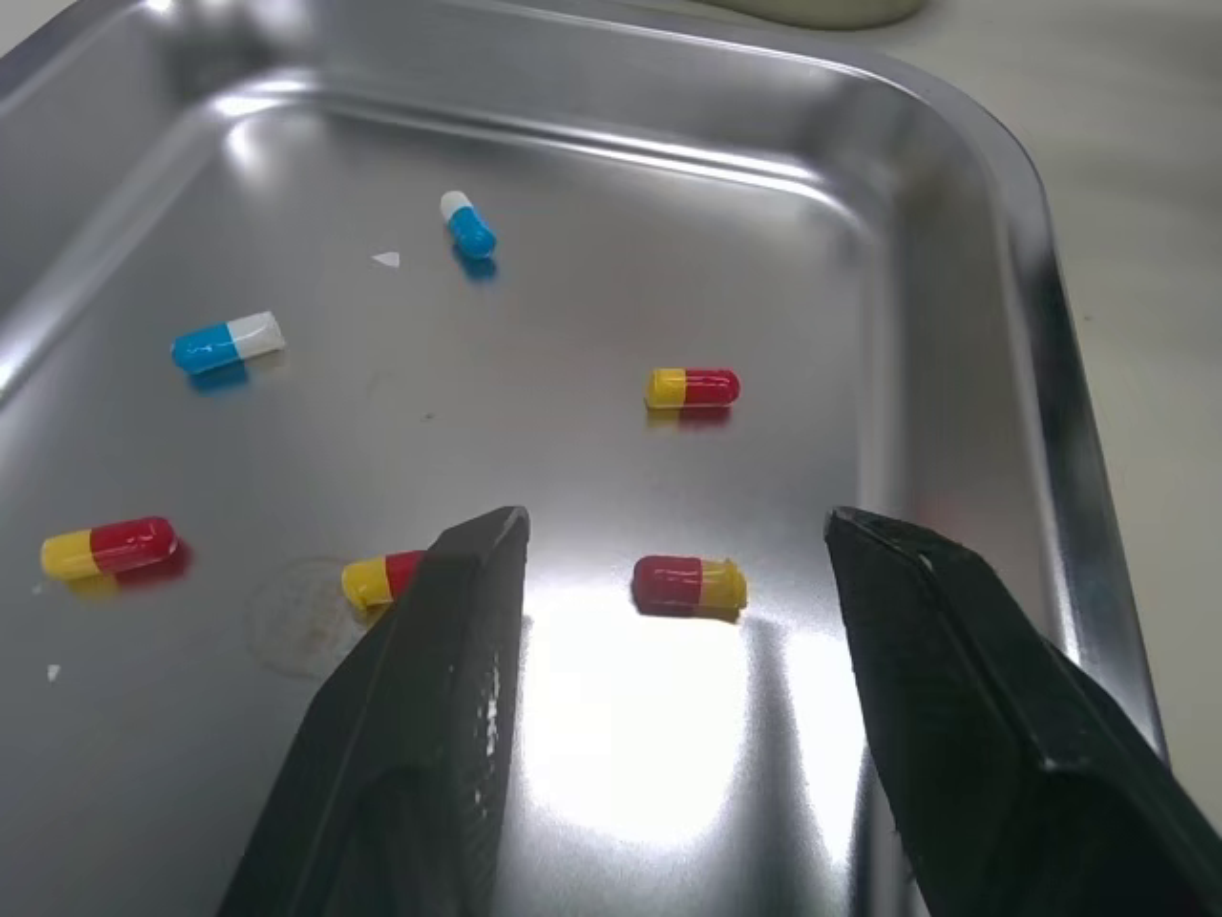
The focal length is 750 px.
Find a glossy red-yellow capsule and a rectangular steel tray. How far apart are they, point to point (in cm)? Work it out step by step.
Glossy red-yellow capsule: pixel (673, 386), depth ≈ 13.8 cm
Rectangular steel tray: pixel (791, 211), depth ≈ 17.5 cm
Offset across the image ≈ 5.4 cm
Depth offset = 17.5 - 13.8 = 3.7 cm
Straight-line distance = √(offset across the image² + depth offset²) = √(5.4² + 3.7²) = 6.5 cm
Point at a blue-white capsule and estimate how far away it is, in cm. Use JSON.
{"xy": [472, 237], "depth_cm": 15.7}
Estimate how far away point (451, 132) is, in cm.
18.4
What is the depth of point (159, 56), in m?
0.17
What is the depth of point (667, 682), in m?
0.11
